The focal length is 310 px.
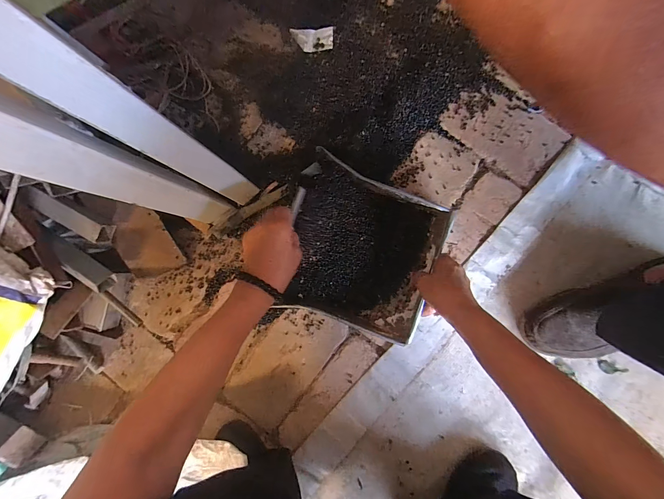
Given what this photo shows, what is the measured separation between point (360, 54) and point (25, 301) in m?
0.61

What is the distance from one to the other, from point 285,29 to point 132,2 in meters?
0.29

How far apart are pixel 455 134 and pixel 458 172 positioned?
6.2 cm

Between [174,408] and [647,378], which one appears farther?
[647,378]

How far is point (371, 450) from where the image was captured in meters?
0.51

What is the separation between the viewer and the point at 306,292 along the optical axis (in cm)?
50.0

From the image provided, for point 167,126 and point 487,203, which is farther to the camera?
point 487,203

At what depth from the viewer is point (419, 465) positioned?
49.1cm

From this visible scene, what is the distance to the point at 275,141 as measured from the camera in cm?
54.2

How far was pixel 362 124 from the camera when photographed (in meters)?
0.52

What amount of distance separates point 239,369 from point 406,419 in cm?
28.8

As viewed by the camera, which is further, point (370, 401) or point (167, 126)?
point (370, 401)

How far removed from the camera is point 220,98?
554mm

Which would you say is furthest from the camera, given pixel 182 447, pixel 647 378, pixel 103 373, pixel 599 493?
pixel 103 373

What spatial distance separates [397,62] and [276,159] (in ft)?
0.85

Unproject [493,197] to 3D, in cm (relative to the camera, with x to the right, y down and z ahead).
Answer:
(25.7, -8.2, 49.4)

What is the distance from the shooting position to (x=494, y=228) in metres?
0.49

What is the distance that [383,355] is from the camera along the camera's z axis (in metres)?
0.51

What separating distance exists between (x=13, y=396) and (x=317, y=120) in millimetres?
705

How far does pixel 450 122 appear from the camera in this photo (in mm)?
506

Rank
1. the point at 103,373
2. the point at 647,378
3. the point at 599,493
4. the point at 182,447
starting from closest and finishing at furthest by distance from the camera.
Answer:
the point at 599,493, the point at 182,447, the point at 647,378, the point at 103,373

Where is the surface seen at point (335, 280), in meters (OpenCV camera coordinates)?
(0.006, 0.051, 0.502)

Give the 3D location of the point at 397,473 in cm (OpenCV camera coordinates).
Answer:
(10.5, 35.6, 49.6)
